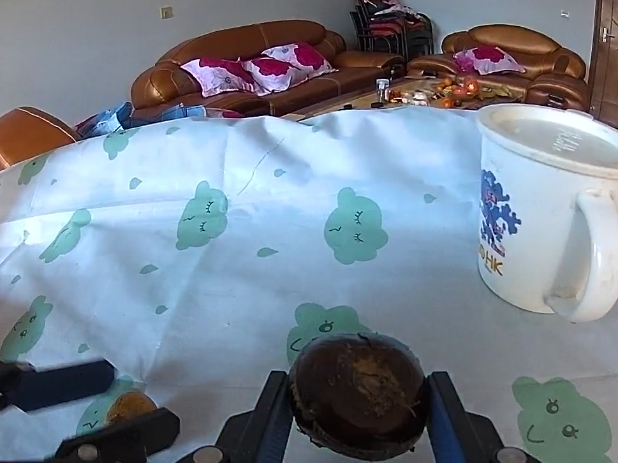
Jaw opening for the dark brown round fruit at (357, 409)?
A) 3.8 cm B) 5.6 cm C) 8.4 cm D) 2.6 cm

A

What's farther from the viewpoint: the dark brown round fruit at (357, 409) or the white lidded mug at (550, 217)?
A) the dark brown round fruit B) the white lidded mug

B

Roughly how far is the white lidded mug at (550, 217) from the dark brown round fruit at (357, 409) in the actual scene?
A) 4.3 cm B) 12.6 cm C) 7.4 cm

B

